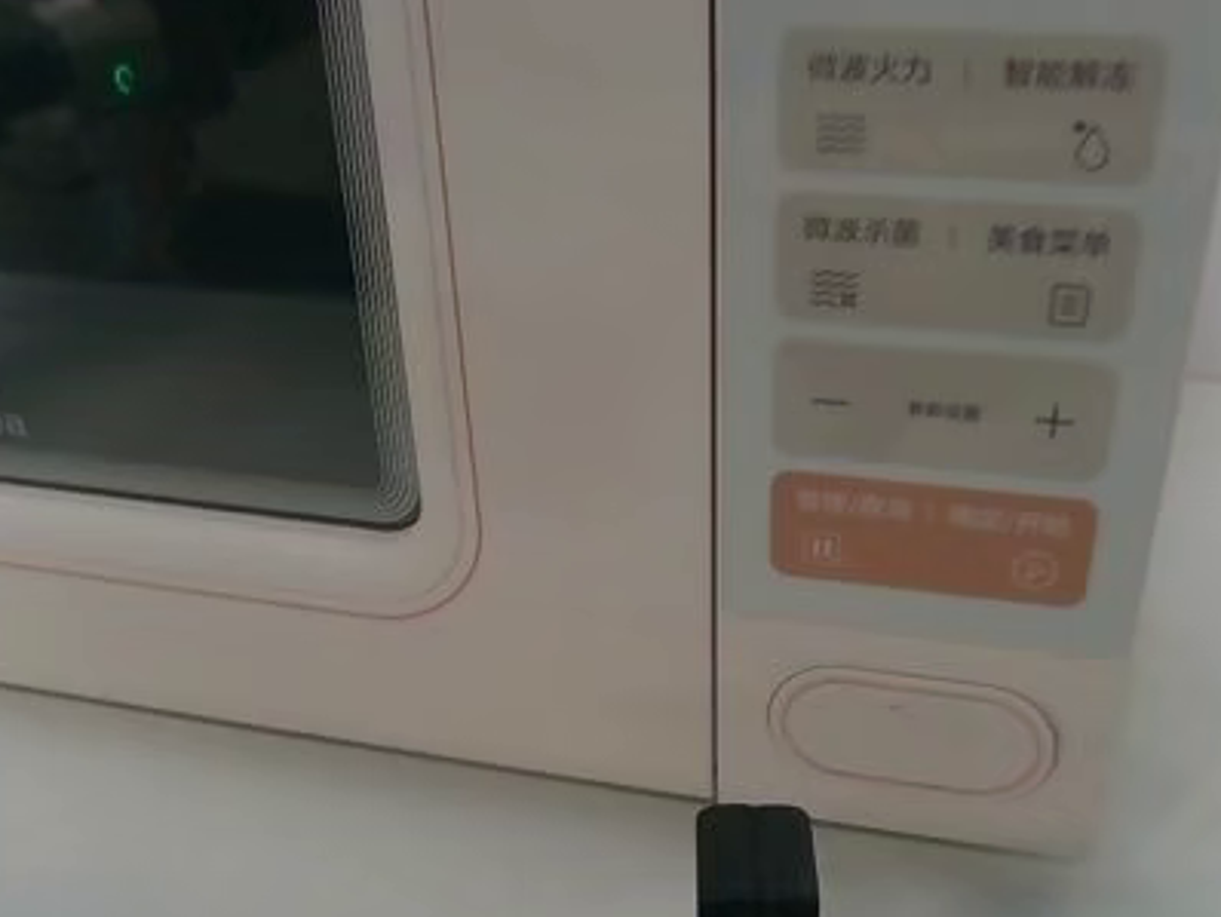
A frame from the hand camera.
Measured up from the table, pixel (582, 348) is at 0.12 meters.
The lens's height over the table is 0.21 meters.
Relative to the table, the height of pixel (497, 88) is 0.17 meters.
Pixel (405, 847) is 0.00 meters above the table.
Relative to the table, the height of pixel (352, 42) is 0.17 meters.
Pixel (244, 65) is 0.17 meters above the table.
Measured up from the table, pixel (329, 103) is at 0.16 meters.
